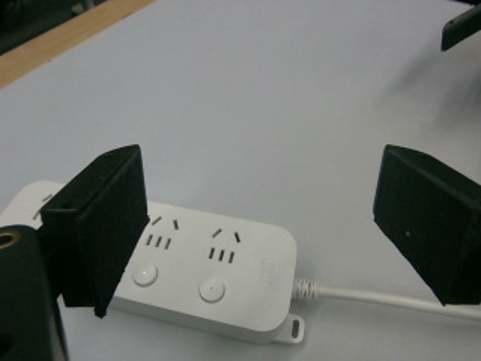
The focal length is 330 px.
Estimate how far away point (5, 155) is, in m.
0.30
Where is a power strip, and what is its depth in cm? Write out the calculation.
Location: (206, 282)
Edge pixels: (204, 330), (231, 218)
Span in pixels = sqrt((231 - 204)^2 + (330 - 218)^2) = 115 px
Actual span ≈ 7.2 cm
Distance from the camera = focal length * actual span / span in pixels = 330 * 7.2 / 115 = 20.7 cm
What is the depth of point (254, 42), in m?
0.40
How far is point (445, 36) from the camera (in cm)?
28.1
